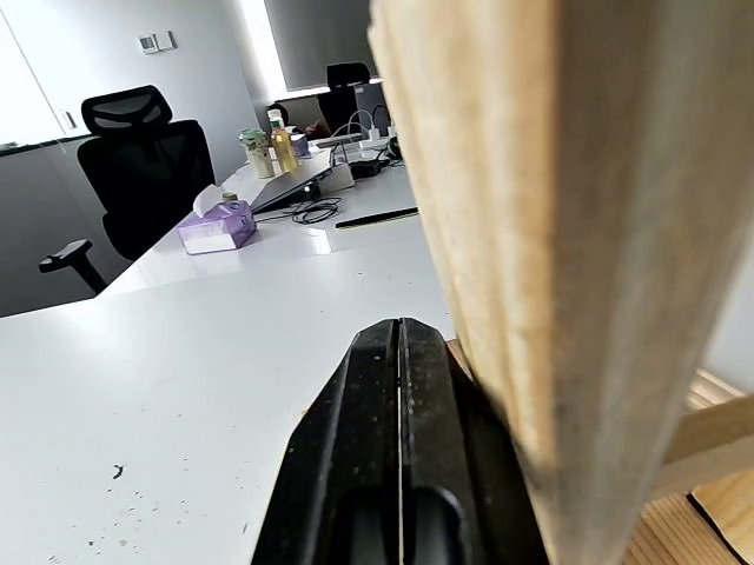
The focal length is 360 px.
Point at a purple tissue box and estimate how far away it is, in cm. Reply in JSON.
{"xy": [226, 226], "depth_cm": 64.8}
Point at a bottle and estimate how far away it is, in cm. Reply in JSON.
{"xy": [280, 138], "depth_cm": 111.3}
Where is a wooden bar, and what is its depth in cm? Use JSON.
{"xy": [577, 132], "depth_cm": 4.3}
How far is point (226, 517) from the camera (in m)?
0.232
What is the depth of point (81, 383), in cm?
37.7
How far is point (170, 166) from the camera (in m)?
1.492
